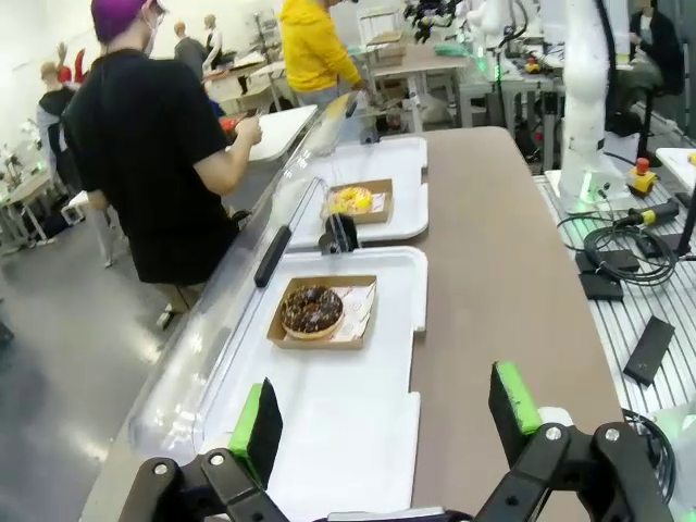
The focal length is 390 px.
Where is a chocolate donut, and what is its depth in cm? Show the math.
Position in the image: (312, 310)
Endpoints: (281, 312), (343, 312)
Apparent size = 343 - 281 = 62 px
Physical size ~ 9.1 cm
Distance from the camera = focal length * physical size / apparent size = 390 * 9.1 / 62 = 57.2 cm
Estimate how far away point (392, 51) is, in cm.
241.6
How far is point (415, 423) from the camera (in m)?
0.41
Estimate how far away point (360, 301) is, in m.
0.59
